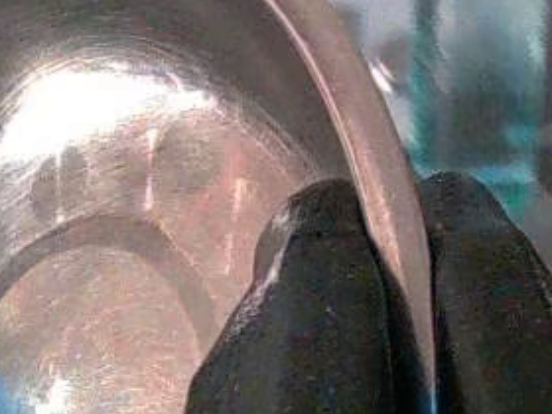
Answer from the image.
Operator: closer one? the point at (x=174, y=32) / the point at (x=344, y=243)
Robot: The point at (x=344, y=243)
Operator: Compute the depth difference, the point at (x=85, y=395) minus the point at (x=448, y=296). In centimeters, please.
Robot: 8.5 centimetres
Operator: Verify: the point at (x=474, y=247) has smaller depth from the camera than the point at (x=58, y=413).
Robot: Yes
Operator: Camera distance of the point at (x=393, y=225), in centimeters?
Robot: 7.5 centimetres
